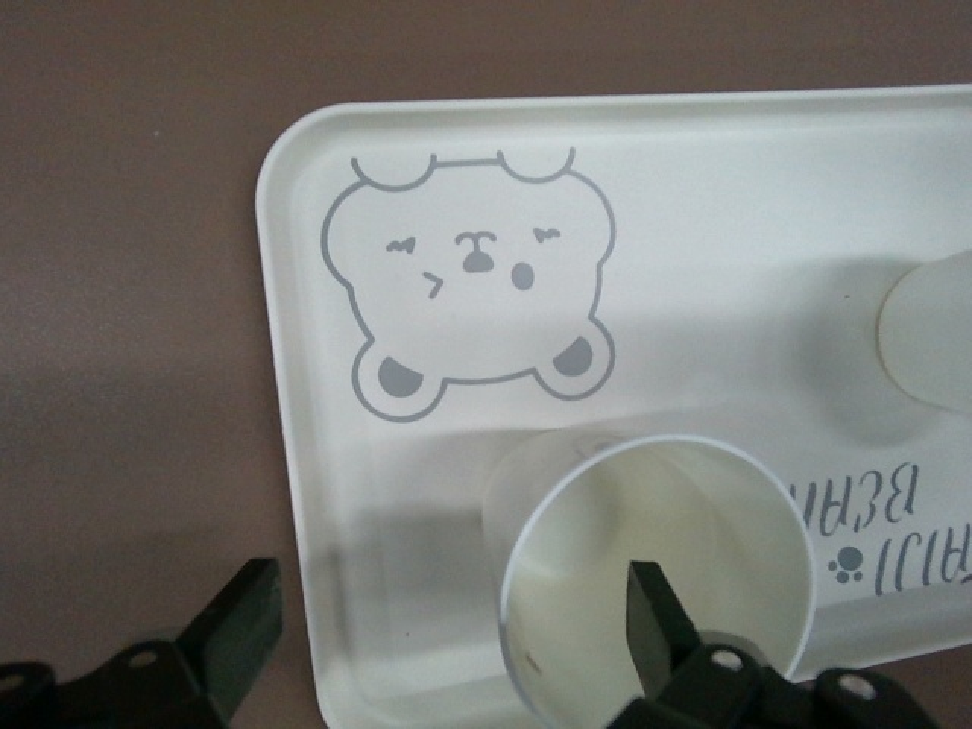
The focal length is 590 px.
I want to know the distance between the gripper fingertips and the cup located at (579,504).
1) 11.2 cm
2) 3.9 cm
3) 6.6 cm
3
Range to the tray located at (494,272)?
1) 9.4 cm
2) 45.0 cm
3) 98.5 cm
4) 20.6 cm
4
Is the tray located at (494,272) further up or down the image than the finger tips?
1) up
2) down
1
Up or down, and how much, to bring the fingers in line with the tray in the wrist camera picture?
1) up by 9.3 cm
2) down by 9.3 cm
1
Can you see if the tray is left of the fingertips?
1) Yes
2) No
2
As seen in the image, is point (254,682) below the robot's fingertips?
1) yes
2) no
1
